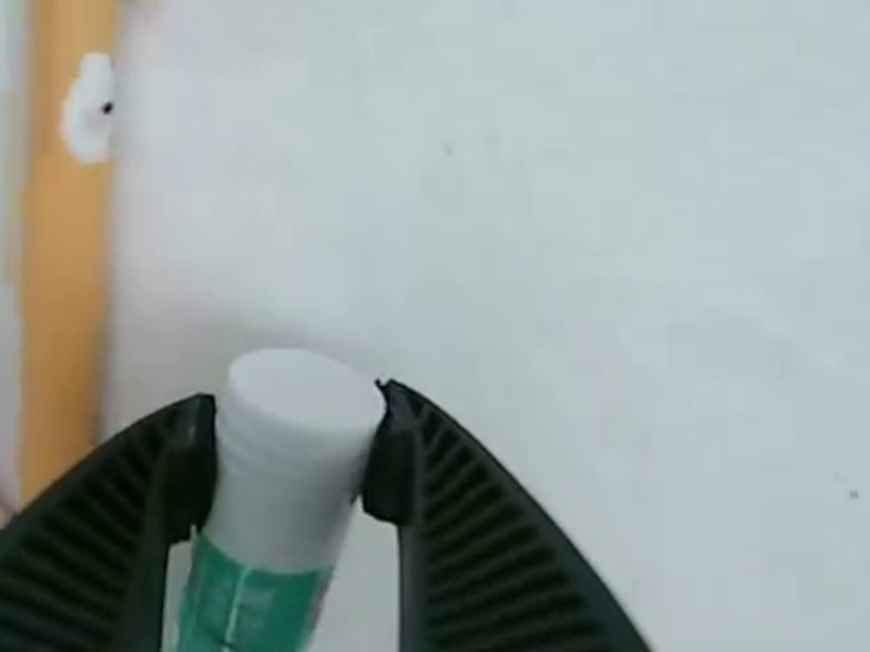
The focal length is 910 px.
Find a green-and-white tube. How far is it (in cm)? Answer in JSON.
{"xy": [269, 539], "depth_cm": 12.2}
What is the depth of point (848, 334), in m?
0.124
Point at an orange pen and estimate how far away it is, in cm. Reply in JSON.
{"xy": [77, 136], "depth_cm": 11.2}
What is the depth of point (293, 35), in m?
0.109
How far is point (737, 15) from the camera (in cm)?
10.7
